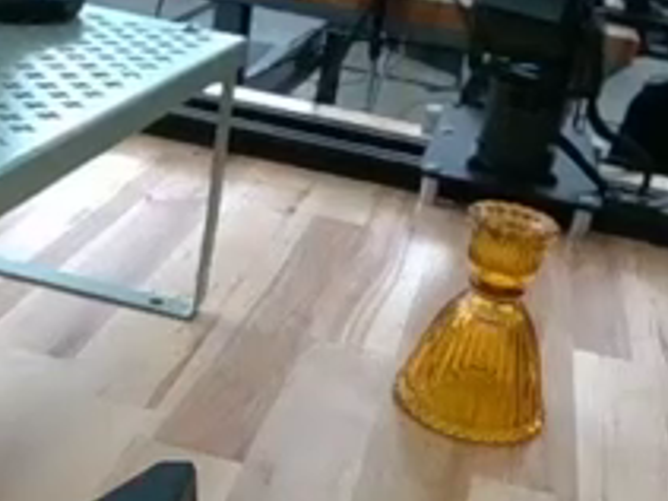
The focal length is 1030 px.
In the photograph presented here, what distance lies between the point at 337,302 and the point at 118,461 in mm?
195

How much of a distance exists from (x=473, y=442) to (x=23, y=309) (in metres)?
0.229

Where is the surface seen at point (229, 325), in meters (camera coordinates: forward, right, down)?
(0.524, -0.053, 0.039)

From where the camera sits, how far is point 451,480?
42.7 centimetres

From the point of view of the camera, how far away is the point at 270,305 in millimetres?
556

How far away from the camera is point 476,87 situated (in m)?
0.773

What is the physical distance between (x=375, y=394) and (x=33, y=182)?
0.740 feet

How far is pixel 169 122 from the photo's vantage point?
0.803 m

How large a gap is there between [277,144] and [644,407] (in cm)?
38.2

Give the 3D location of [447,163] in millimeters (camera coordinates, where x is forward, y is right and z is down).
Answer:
(758, 83, -62)

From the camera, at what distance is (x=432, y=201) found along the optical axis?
0.760 metres

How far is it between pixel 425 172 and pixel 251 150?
0.462 feet

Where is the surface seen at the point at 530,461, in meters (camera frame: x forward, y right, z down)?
(0.449, 0.088, 0.094)

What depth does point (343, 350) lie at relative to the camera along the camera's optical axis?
522 millimetres

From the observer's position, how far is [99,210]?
63.5 cm

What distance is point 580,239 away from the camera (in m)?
0.737

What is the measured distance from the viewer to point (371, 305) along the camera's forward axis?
57.6 centimetres

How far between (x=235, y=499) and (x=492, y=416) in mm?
128
